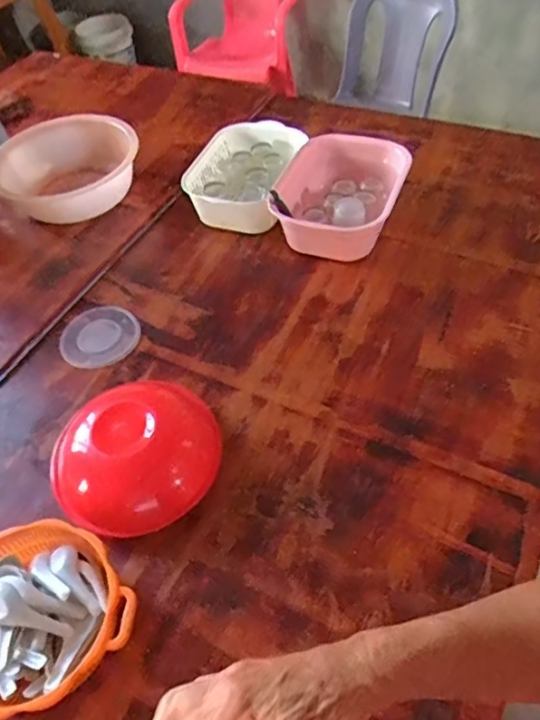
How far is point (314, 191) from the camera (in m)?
1.05
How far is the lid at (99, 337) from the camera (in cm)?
104.5
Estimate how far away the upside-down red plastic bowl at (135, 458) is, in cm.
83.3
